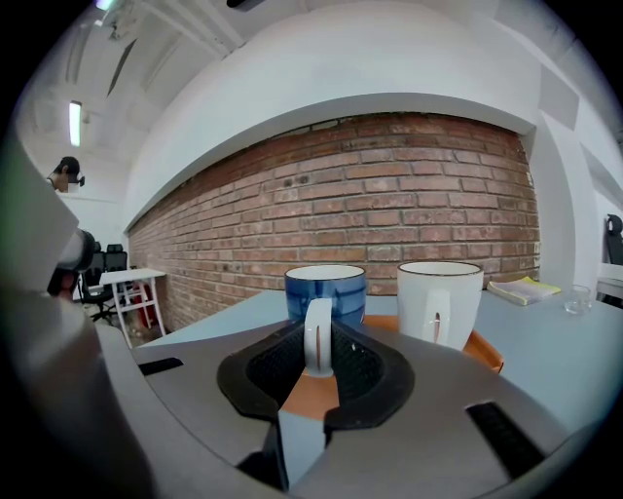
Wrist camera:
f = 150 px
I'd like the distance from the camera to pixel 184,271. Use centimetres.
84.0 cm from the camera.
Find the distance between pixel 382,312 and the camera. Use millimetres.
Estimated at 358 mm.
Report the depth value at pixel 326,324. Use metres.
It's roughly 0.098 m from the lens.
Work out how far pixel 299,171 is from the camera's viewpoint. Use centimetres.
54.3 cm.
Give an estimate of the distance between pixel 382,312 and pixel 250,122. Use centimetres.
Around 82.0 cm, point to point.
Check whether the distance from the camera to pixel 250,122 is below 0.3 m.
No
